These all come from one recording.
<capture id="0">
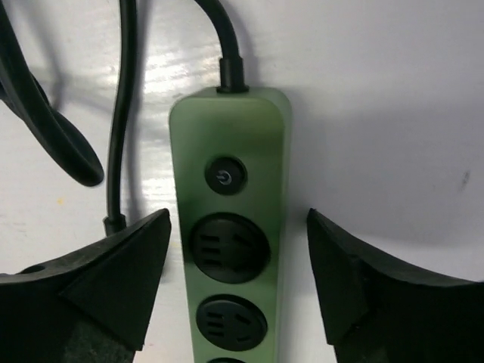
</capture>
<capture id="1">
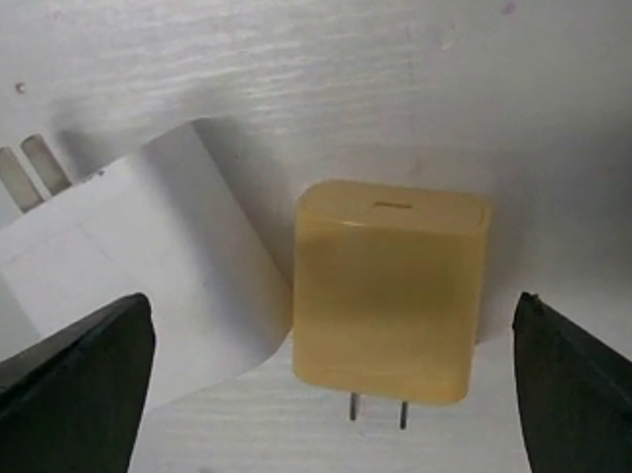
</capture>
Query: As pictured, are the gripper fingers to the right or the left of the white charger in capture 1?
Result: right
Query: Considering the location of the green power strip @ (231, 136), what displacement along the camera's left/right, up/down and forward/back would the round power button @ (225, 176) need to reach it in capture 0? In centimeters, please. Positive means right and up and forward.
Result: [+0.2, +1.5, -0.7]
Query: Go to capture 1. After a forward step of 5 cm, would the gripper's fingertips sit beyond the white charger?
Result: Yep
